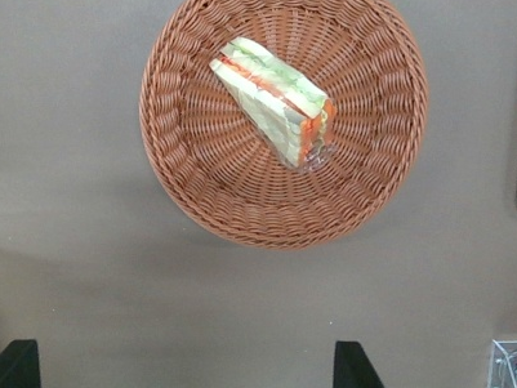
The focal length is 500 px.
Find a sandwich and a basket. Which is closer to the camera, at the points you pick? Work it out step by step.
Sandwich: pixel (273, 103), depth ≈ 45.4 cm
Basket: pixel (199, 169), depth ≈ 56.5 cm
Depths: 45.4 < 56.5
Closer to the camera: sandwich
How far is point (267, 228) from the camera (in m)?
0.557
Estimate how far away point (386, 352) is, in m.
0.631
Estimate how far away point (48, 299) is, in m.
0.628
